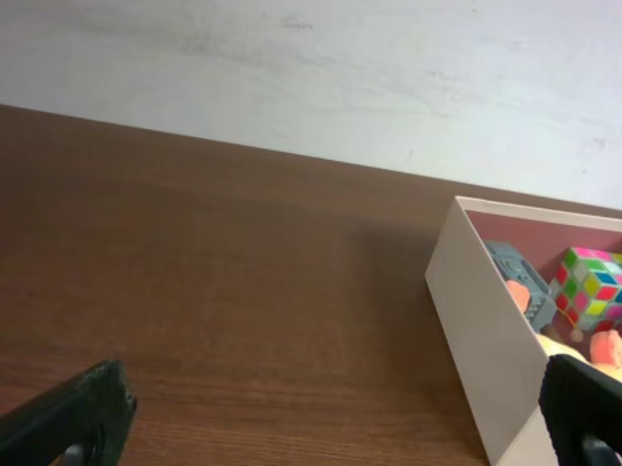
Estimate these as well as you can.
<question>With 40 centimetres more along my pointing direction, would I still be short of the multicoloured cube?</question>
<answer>No.</answer>
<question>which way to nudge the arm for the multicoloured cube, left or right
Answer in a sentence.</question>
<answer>Relative to the end effector, the multicoloured cube falls on the right.</answer>
